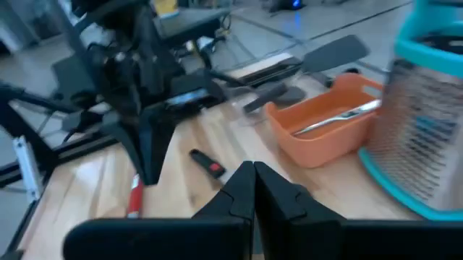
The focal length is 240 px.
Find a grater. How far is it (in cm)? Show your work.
Location: (410, 154)
Endpoints: (410, 15), (410, 209)
Span in pixels = 209 - 15 = 194 px
Real span ~ 23.1 cm
Distance from the camera = focal length * real span / span in pixels = 240 * 23.1 / 194 = 28.6 cm
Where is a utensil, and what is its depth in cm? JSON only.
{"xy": [369, 107], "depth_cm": 39.4}
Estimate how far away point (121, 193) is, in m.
0.47
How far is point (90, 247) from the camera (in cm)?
3.5
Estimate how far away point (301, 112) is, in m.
0.49
